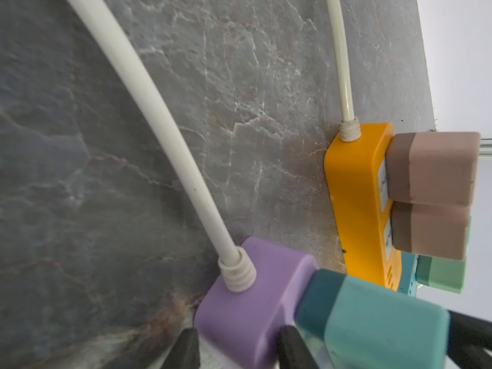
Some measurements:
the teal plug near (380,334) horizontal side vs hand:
right
